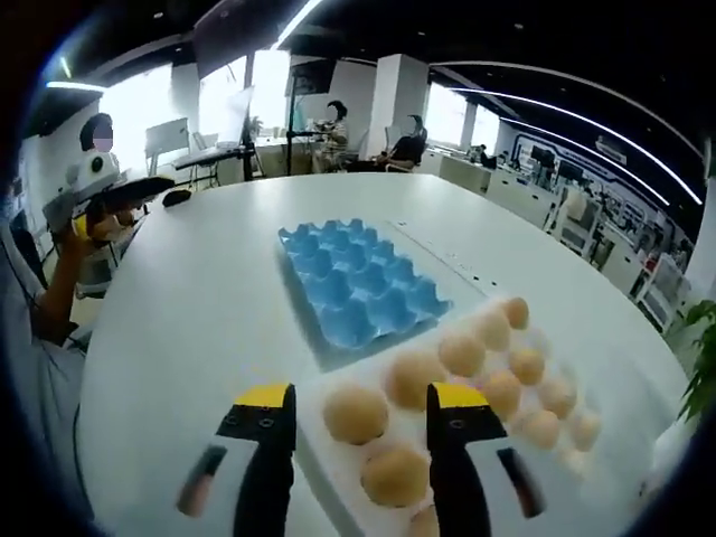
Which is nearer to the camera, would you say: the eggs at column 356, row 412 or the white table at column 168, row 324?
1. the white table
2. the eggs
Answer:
2
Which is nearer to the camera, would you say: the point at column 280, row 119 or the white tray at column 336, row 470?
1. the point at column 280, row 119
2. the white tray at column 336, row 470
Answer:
2
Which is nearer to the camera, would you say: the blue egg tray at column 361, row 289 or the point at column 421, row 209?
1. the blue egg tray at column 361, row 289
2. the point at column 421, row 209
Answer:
1
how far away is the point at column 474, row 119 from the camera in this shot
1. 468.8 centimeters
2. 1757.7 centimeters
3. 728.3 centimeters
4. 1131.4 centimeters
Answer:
1
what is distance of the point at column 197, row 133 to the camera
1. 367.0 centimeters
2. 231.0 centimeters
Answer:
2
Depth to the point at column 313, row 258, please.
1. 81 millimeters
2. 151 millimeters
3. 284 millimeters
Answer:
3
